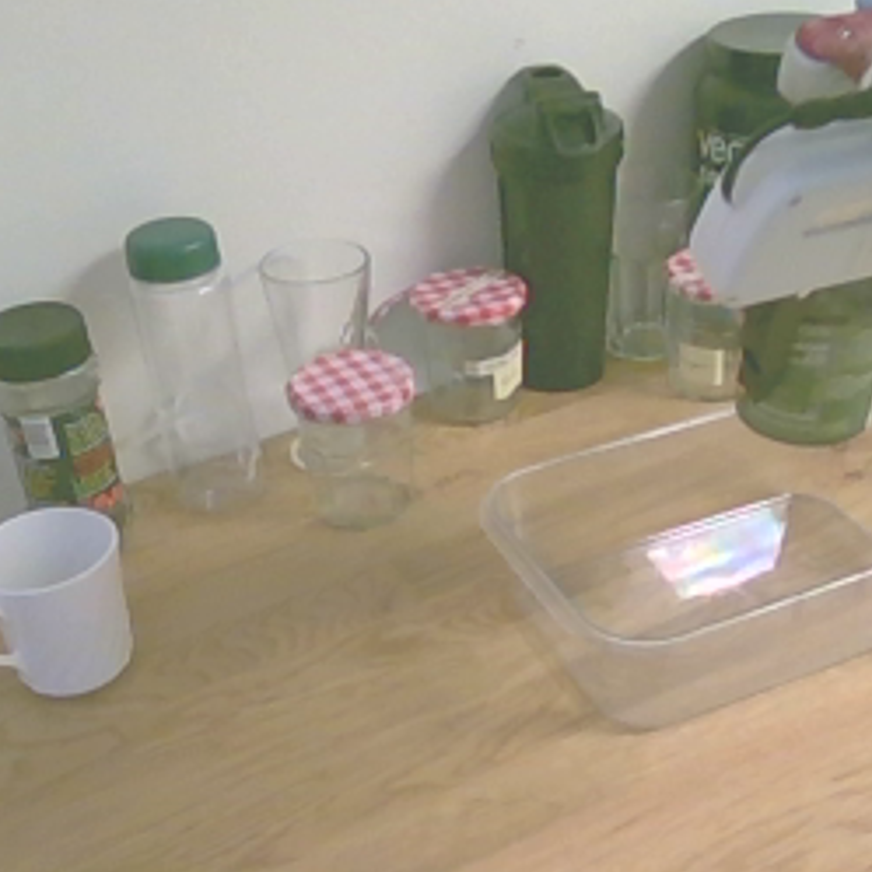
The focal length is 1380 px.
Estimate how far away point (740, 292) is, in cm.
58.5
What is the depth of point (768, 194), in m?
0.540
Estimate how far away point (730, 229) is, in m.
0.564
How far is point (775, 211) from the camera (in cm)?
54.5
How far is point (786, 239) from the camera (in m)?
0.563
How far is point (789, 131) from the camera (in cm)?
52.5
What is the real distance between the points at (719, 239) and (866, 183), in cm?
6.1
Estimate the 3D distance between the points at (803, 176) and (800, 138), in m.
0.015
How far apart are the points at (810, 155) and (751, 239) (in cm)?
3.9
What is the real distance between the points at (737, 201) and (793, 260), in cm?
4.0
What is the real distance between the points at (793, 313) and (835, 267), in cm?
3.8
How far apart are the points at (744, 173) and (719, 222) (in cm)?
3.1
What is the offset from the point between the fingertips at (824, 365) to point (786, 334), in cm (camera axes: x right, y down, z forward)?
-3.5, -0.5, -6.2
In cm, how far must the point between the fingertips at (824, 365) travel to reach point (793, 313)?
8.5
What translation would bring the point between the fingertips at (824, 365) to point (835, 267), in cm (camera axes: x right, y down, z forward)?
-2.5, -2.5, -11.1
